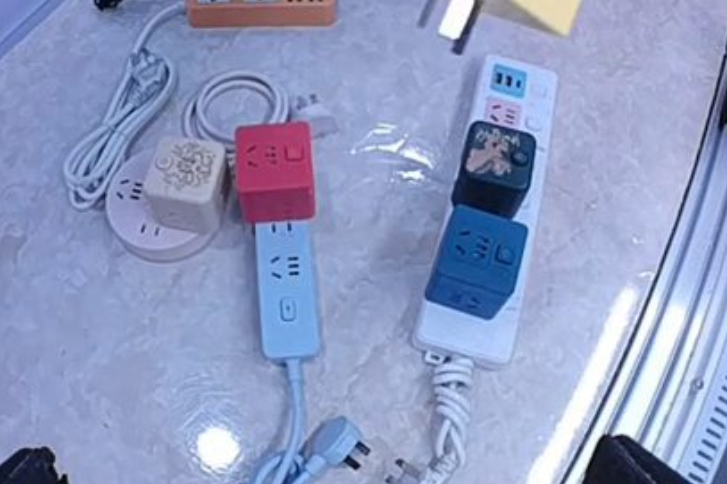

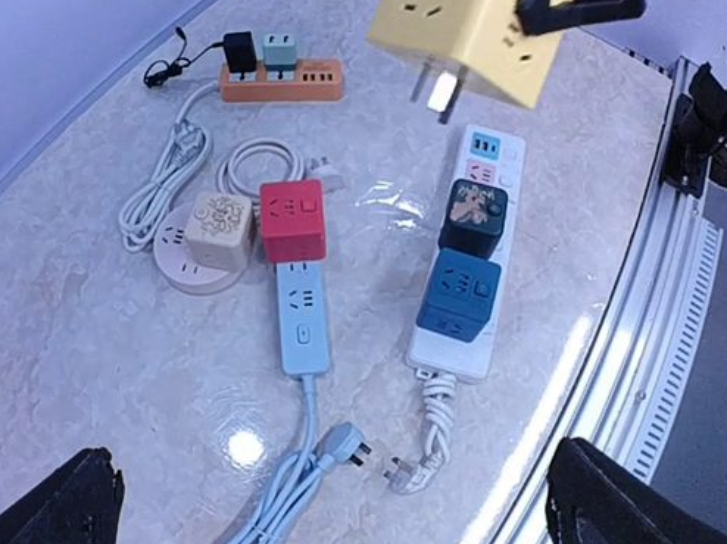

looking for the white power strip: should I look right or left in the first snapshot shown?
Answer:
right
